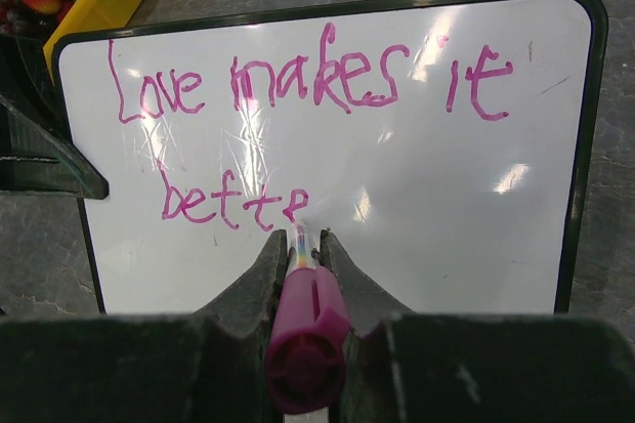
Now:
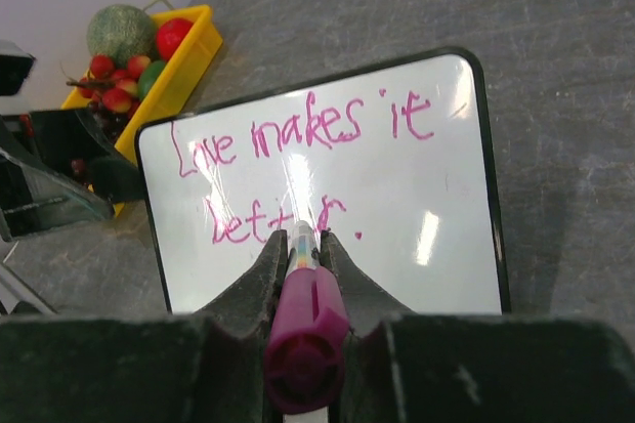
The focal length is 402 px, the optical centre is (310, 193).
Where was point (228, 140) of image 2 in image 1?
[195, 80]
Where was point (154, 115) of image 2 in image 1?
[90, 23]
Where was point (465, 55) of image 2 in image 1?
[584, 2]
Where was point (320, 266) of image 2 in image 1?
on the gripper
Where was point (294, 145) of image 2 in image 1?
[294, 101]
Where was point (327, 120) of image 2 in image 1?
[349, 70]
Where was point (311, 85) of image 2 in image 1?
[334, 15]
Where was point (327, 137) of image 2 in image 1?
[345, 96]
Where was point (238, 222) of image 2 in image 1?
[200, 196]
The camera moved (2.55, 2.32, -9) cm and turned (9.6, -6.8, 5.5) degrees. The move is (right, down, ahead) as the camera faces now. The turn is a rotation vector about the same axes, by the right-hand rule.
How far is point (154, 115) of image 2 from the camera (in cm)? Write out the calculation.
Same point in image 1: (90, 23)
Lens distortion: small
With the camera's turn undone = (90, 23) rotated by (-9.6, 6.8, -5.5) degrees = (147, 122)
Disparity in x = 147 − 154 = -7 px, too small to triangulate
Depth by eye ≈ 58.0 cm
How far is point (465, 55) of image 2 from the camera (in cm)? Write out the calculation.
Same point in image 1: (584, 2)
Lens distortion: small
With the camera's turn undone = (584, 2) rotated by (-9.6, 6.8, -5.5) degrees = (619, 39)
Disparity in x = 619 − 465 = 154 px
Pixels from centre = 619 − 310 = 309 px
Depth = (focal length × move right − pixels from centre × move ahead) / disparity = (402 × 2.55 − 309 × (-9)) / 154 = (1025.1 − (-2781)) / 154 = 3806.1 / 154 = 24.7 cm
